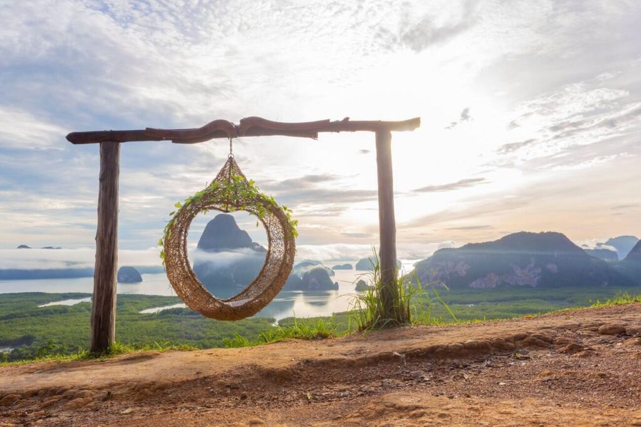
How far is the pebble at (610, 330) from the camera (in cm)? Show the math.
Endpoints: (598, 329), (626, 330)
True size ≈ 25.1 cm
Size in the image = sqrt((626 - 598)^2 + (330 - 329)^2) = 28 px
Focal length ≈ 420 px
Distance from the camera = focal length * true size / size in the image = 420 * 25.1 / 28 = 376.5 cm
